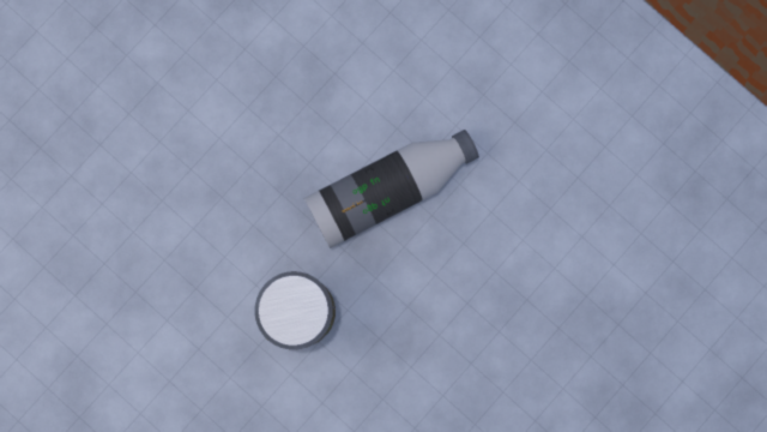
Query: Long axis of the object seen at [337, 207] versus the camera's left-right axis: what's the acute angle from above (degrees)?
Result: 27
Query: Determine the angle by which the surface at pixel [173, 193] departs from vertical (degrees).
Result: 90
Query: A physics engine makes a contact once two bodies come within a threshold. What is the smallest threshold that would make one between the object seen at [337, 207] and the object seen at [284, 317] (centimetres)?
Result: 3.2
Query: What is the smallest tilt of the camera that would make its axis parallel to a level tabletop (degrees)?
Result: 85
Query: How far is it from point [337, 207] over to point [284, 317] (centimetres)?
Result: 12.9
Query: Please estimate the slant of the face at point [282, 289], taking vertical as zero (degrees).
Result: 90
